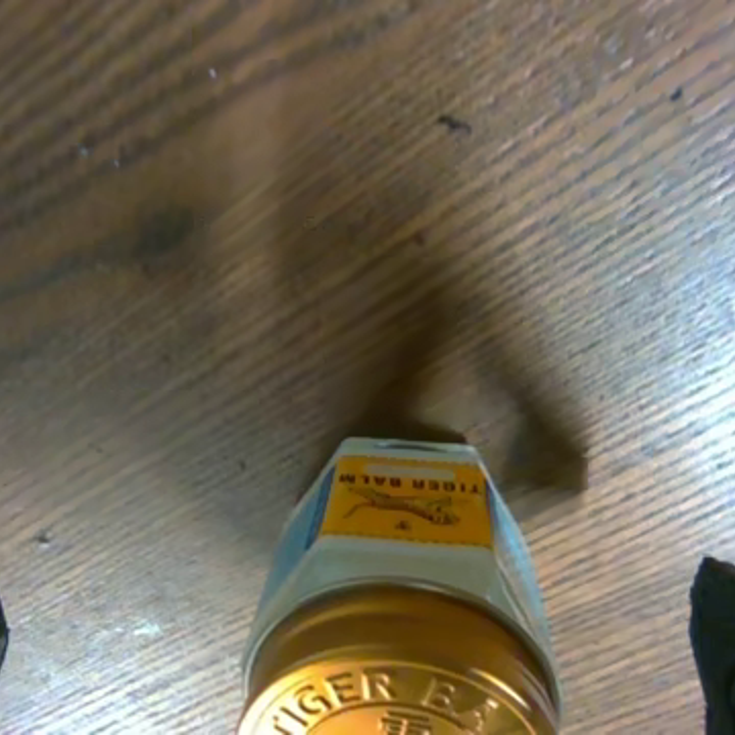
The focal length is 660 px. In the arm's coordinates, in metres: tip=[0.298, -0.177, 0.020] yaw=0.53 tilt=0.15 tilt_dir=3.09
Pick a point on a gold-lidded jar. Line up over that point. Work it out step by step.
Gold-lidded jar: pixel (401, 611)
Spot straight below the gripper: (319, 608)
Offset right in the image ≈ 0.012 m
Offset up in the image ≈ 0.012 m
Image right, in the arm's axes = (cos(yaw), sin(yaw)) = (cos(0.53), sin(0.53)) = (0.863, 0.506)
Image up, in the arm's axes = (-sin(yaw), cos(yaw)) = (-0.506, 0.863)
Move = offset right * image right + offset up * image up = 0.012 * (0.863, 0.506) + 0.012 * (-0.506, 0.863) = (0.004, 0.016) m
Target = tip + move = (0.298, -0.177) + (0.004, 0.016) = (0.302, -0.161) m
Length of the move = sqrt(0.004^2 + 0.016^2) = 0.016 m
Lined up already (within 0.02 m)? 0.016 < 0.02, so yes
